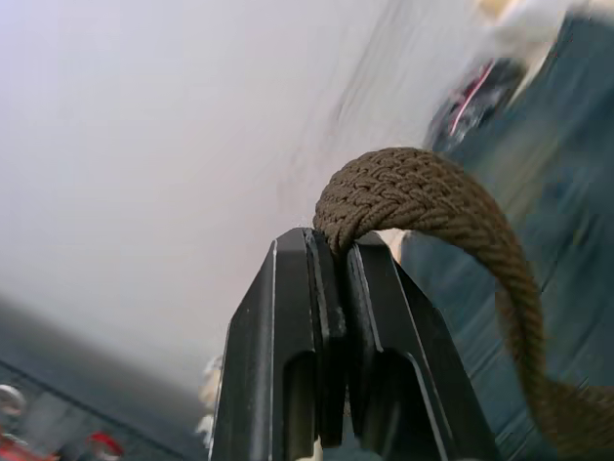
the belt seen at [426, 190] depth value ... 0.075 meters
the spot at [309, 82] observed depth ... 0.629 meters
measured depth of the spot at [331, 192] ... 0.087 meters
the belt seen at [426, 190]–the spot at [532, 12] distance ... 0.449 meters
